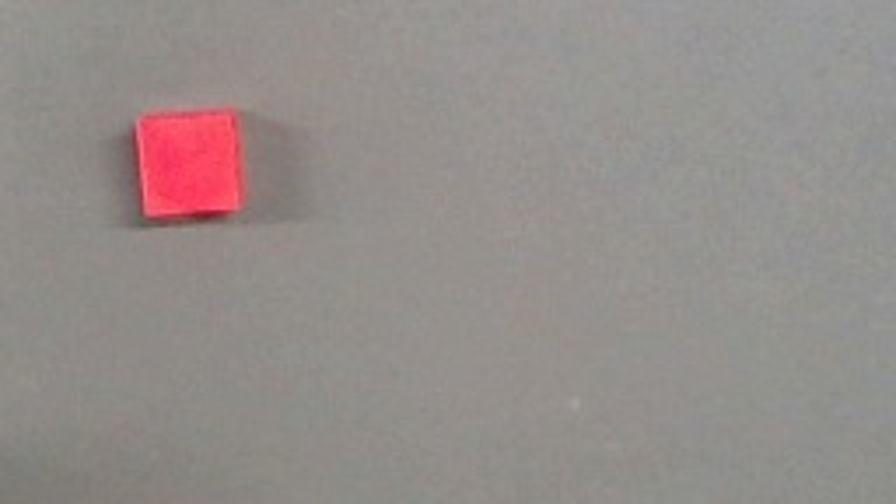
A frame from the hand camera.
To grasp the small bright red plastic cube at pixel <190, 152>, what opening width is needed? [cm] Roughly is fine.
Answer: Maybe 4 centimeters.
